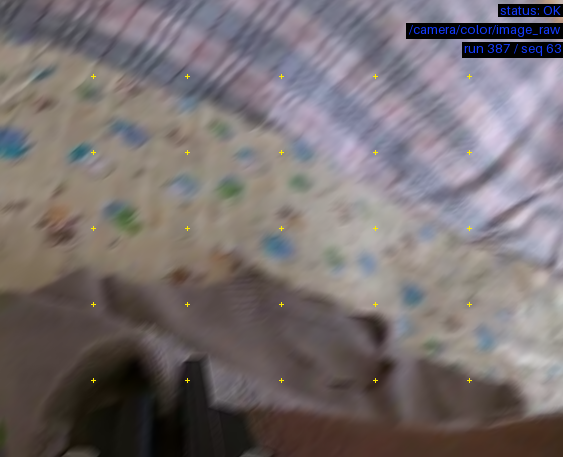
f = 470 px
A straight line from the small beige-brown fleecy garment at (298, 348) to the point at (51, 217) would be 0.195 metres long.
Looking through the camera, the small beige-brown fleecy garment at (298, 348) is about 0.333 metres away.
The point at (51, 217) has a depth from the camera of 0.280 metres.
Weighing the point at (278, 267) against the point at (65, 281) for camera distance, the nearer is the point at (65, 281).
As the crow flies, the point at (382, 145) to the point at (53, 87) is 0.401 metres.
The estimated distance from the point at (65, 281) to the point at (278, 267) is 0.197 metres.
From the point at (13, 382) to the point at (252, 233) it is 0.252 metres.
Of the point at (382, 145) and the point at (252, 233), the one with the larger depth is the point at (382, 145).
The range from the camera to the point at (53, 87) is 0.368 metres.
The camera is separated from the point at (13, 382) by 0.178 metres.
